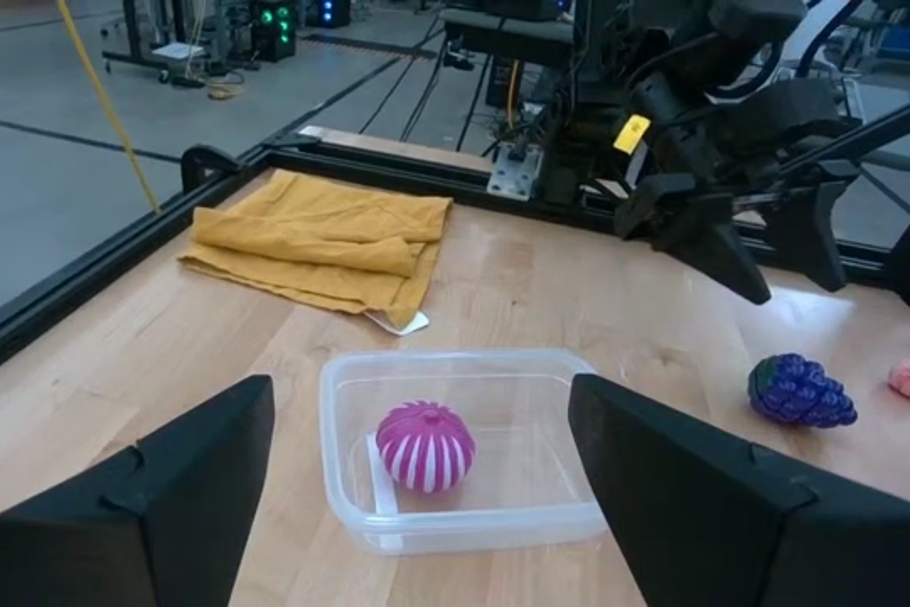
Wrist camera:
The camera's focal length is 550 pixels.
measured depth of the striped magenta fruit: 30.4 centimetres.
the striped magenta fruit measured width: 5.6 centimetres.
